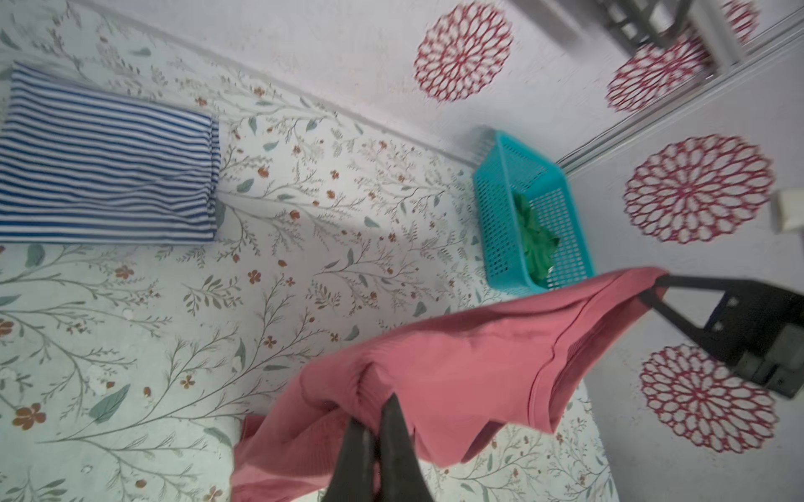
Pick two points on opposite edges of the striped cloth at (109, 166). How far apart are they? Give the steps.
True size ≈ 16.9 cm
Opposite edges: (108, 243), (110, 93)
Size in the image = √((110 − 108)² + (243 − 93)²) = 150 px
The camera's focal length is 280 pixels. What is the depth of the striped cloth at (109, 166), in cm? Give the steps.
Depth = focal length × true size / size in the image = 280 × 16.9 / 150 = 31.5 cm
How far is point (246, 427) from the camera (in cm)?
29.6
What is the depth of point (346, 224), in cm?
45.6
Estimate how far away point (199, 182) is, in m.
0.35
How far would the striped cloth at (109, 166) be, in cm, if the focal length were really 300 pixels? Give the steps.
Depth = focal length × true size / size in the image = 300 × 16.9 / 150 = 33.8 cm
